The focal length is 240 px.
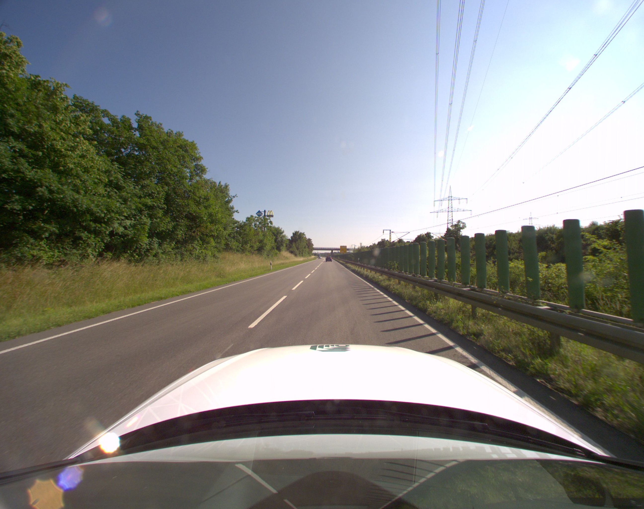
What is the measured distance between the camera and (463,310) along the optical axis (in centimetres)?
593

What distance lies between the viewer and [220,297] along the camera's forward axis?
9641 mm

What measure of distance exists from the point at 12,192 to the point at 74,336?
796 cm

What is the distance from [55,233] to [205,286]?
232 inches

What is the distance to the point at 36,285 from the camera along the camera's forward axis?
305 inches

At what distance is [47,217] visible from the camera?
946cm

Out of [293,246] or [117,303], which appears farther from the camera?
[293,246]

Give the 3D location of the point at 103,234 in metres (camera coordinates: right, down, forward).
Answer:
(-10.59, -0.85, 11.44)

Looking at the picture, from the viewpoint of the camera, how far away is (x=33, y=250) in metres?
8.97

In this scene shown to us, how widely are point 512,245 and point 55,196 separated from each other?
54365 mm

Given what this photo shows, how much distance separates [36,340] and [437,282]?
9.65 metres

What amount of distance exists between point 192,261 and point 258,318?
14.5 m

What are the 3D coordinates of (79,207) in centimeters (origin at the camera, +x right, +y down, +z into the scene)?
(-881, -159, 861)

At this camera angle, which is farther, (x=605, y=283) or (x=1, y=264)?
(x=1, y=264)

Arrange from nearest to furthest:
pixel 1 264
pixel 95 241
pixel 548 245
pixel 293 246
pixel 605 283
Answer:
pixel 605 283, pixel 1 264, pixel 95 241, pixel 548 245, pixel 293 246

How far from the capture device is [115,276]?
10.3 m

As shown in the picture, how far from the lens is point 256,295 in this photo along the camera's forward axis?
976 centimetres

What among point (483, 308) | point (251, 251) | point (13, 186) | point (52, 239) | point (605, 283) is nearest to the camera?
point (483, 308)

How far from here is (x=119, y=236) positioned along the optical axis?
557 inches

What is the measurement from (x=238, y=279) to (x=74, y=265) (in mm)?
8268

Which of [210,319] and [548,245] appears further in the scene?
[548,245]

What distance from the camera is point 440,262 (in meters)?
7.27

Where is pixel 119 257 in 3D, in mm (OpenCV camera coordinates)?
(-10573, 207, 12336)
